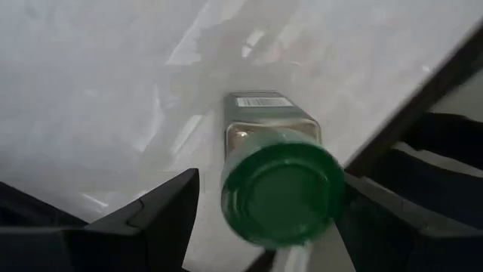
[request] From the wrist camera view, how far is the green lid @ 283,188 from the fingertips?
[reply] 3.0 centimeters
